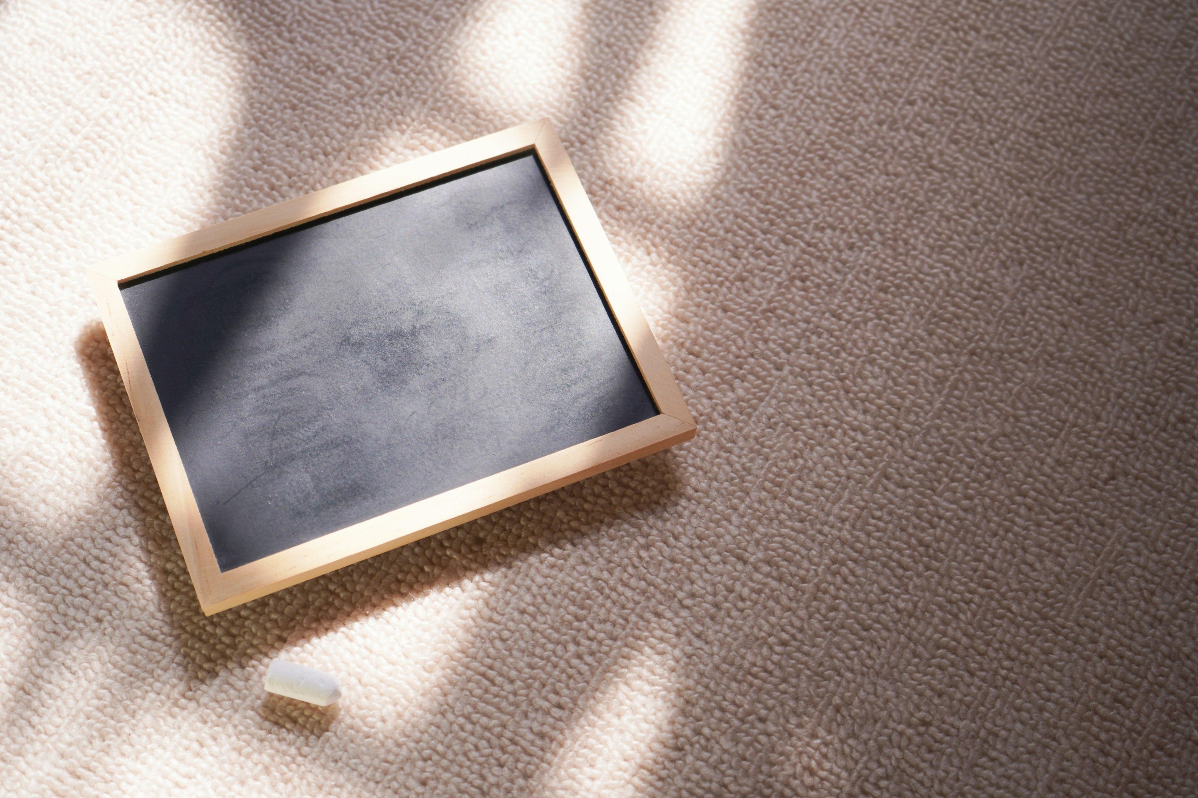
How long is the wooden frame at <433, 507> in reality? Roughly 9.0 inches
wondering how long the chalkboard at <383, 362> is Roughly 9.1 inches
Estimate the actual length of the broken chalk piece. Roughly 1.3 inches
